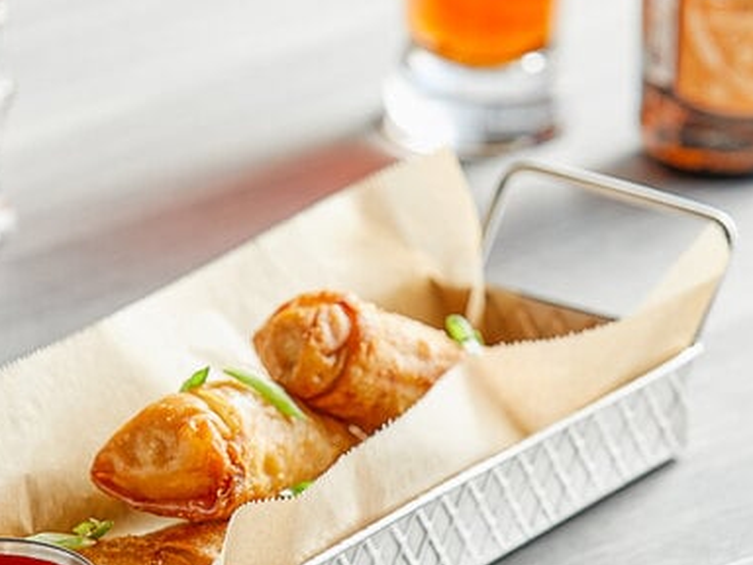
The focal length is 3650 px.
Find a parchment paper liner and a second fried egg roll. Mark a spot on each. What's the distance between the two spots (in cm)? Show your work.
Parchment paper liner: at (144, 358), depth ≈ 119.0 cm
Second fried egg roll: at (214, 452), depth ≈ 110.6 cm
Gap across the image ≈ 3.8 cm
Depth gap = 119.0 − 110.6 = 8.4 cm
Straight-line distance = √(gap across the image² + depth gap²) = √(3.8² + 8.4²) = 9.2 cm
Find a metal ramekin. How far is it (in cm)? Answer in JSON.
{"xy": [8, 548], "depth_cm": 107.6}
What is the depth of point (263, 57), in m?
1.616
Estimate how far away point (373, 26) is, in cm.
165.4
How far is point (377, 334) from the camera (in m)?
1.174
